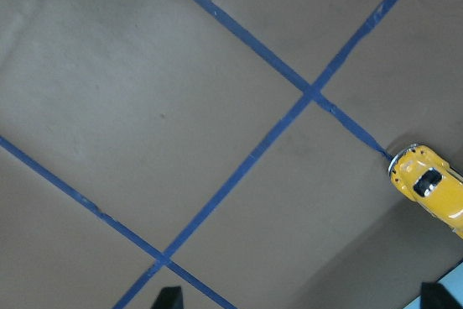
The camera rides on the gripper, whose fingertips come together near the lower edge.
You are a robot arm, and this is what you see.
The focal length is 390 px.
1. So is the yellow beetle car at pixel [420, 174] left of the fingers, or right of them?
right
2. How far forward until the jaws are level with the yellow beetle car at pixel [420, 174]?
19.5 cm
